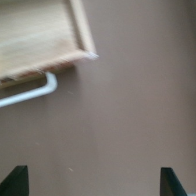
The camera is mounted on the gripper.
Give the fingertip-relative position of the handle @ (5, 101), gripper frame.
17.6 cm to the left; 1.5 cm up; 24.1 cm forward.
